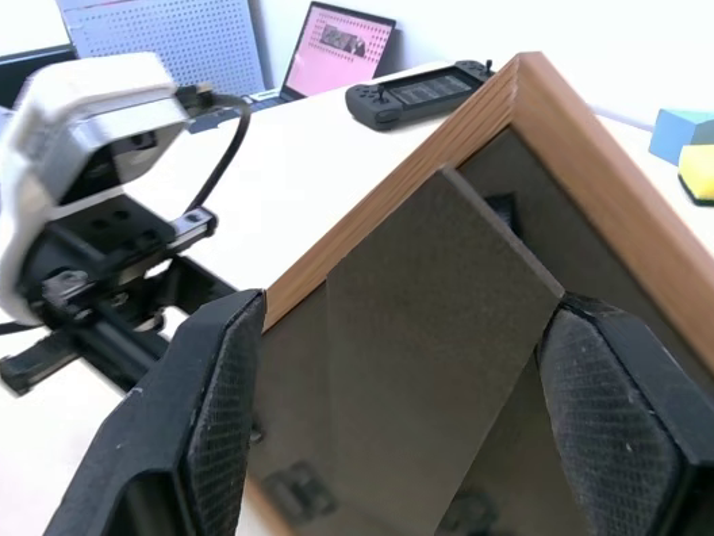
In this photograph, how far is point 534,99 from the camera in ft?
0.319

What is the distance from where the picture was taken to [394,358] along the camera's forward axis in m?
0.119

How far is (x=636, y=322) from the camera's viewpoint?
8.3 centimetres

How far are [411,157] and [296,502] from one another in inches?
4.67

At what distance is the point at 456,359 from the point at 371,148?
514 mm

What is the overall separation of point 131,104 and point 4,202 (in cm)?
5.3

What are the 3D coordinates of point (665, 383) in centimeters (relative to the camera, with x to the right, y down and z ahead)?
(3.9, 1.5, 6.9)

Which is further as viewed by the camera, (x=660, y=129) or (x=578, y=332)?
(x=660, y=129)

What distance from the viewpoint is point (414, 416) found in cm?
12.3

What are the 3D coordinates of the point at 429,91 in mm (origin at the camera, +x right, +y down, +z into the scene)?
(86, -210, 629)

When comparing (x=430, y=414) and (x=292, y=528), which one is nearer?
(x=430, y=414)

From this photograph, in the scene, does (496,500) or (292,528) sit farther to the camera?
(292,528)

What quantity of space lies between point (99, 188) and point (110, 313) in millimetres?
40

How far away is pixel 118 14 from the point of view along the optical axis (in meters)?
1.109

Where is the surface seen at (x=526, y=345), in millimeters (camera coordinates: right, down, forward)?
(32, 14, 101)

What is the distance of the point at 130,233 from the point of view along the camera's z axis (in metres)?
0.180

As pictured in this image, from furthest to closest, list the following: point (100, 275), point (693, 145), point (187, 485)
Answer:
point (693, 145) > point (100, 275) > point (187, 485)

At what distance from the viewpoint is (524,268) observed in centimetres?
9.5

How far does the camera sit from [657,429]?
64 millimetres

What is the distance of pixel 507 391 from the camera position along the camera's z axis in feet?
0.349

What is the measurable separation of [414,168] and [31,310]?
0.460 ft

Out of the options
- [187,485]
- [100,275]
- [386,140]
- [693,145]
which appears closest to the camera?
[187,485]
